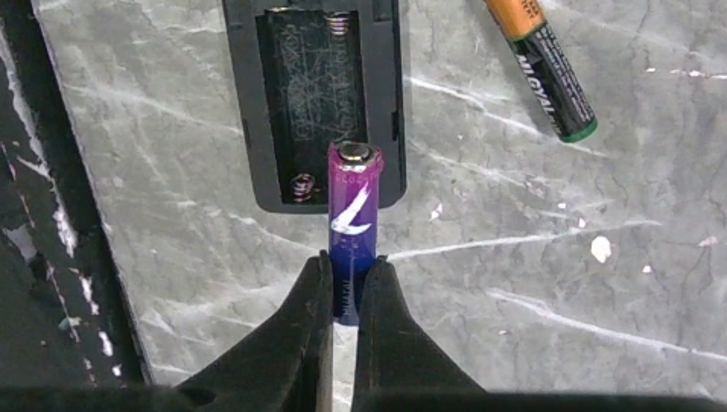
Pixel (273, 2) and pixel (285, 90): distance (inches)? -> Around 0.9 in.
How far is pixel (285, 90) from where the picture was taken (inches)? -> 6.0 in, roughly.
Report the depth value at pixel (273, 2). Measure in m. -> It's about 0.135 m away.
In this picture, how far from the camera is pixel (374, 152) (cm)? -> 13.0 cm, roughly.
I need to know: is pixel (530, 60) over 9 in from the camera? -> Nope.
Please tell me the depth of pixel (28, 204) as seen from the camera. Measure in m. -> 0.176 m or so.
